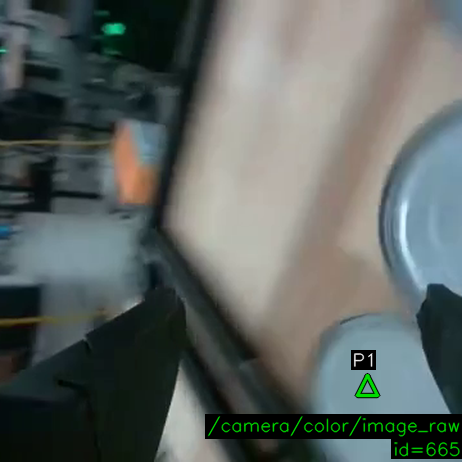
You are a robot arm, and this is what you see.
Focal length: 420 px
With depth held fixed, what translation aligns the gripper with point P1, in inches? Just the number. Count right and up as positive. [1.8, -3.6]
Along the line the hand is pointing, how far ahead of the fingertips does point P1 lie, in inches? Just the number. 3.2
